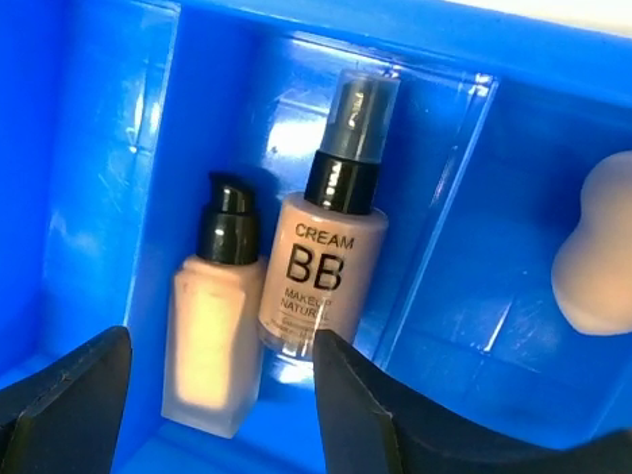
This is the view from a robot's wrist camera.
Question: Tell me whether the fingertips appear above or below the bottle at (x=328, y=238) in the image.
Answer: Below.

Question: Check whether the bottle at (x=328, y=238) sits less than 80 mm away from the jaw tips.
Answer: Yep.

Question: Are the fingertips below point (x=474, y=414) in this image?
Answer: Nope.

